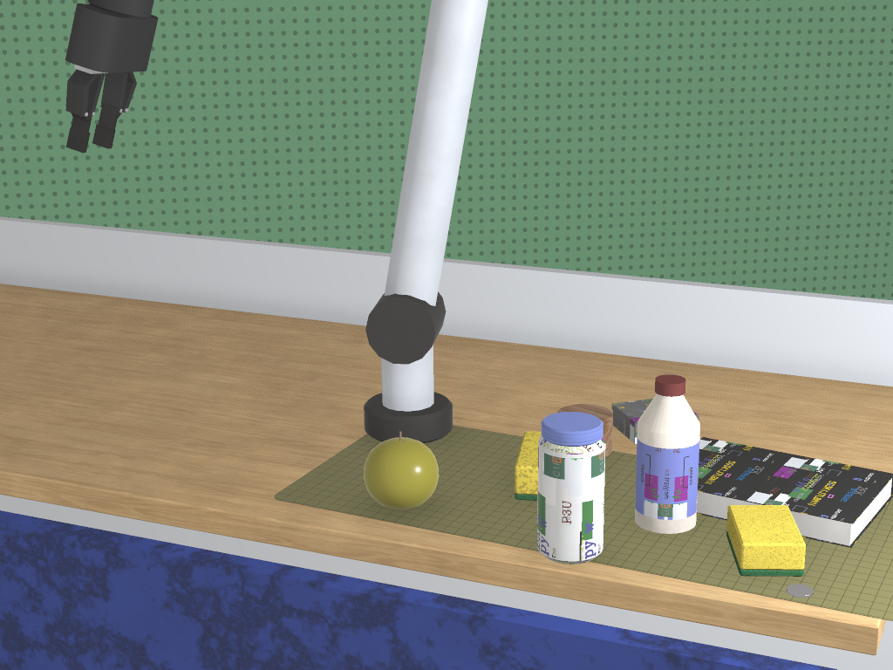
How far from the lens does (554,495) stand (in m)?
1.37

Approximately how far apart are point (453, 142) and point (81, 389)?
0.63 m

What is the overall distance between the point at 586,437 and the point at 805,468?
32.2 centimetres

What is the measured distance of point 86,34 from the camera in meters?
1.61

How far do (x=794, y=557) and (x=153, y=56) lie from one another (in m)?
2.76

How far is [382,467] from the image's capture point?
1488mm

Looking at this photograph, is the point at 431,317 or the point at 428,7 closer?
the point at 431,317

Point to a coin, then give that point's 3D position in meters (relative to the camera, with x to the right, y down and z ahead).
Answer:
(800, 591), at (0.323, 0.234, 1.332)

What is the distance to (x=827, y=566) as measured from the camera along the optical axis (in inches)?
54.47

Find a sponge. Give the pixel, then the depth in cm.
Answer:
[765,541], 136.1 cm

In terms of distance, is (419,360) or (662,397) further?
(419,360)

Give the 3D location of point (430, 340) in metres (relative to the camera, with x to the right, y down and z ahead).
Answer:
(-0.018, 0.006, 1.664)

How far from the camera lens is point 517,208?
399.4 cm

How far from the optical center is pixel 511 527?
147.6 centimetres

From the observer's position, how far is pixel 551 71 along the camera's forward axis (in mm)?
3901

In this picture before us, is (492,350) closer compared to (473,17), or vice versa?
(473,17)

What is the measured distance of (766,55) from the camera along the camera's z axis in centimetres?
398.2

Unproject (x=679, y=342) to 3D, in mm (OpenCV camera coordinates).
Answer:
(318, 10, 1987)

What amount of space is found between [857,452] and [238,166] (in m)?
2.47
